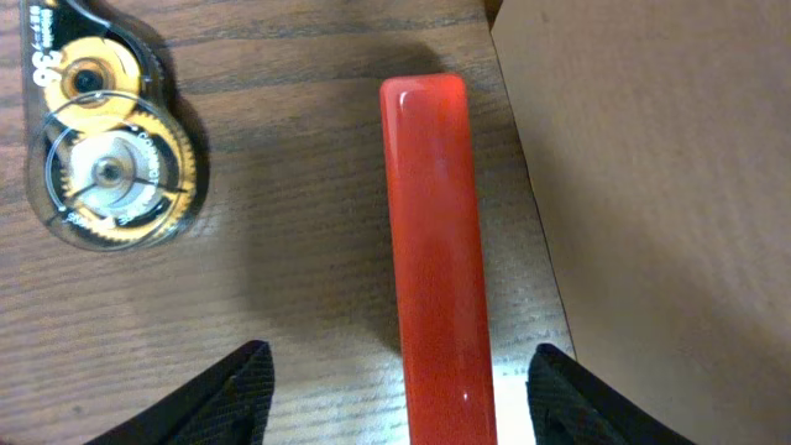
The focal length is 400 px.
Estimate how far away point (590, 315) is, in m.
0.106
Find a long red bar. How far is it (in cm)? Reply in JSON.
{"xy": [438, 258], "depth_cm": 9.0}
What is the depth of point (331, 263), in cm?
12.7
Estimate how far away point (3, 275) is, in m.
0.129
